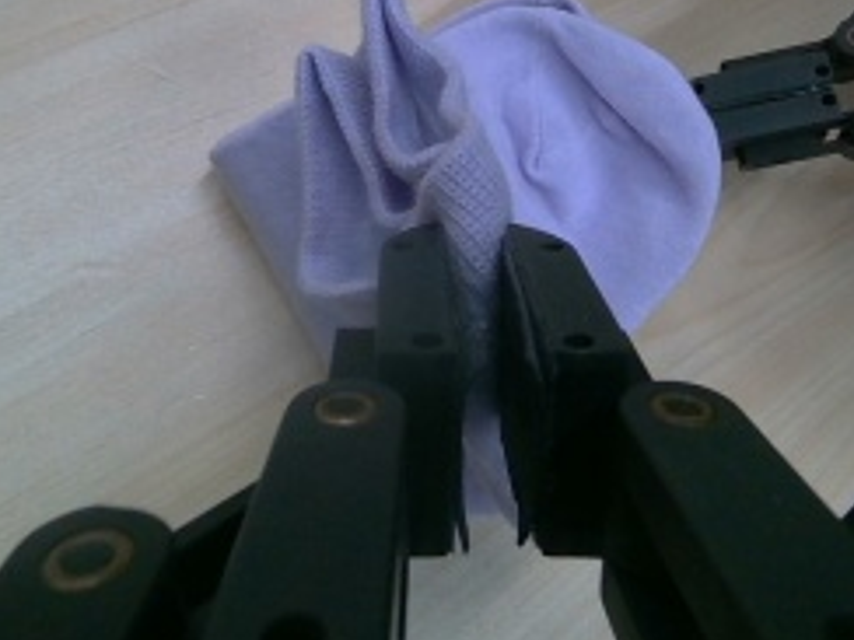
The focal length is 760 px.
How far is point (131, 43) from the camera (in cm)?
16.1
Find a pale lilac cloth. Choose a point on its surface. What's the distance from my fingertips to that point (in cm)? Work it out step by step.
Where the fingertips would meet: at (464, 292), depth ≈ 11.4 cm
Pale lilac cloth: at (526, 148), depth ≈ 18.5 cm
Ahead = object depth - fingertip depth = 18.5 - 11.4 = 7.1 cm
Right of the fingertips ≈ 2.1 cm
Down from the fingertips ≈ -3.0 cm
Total distance = sqrt(ahead^2 + right^2 + down^2) = sqrt(7.1^2 + 2.1^2 + (-3.0)^2) = 8.0 cm
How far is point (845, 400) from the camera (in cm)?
21.3
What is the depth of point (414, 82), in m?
0.113
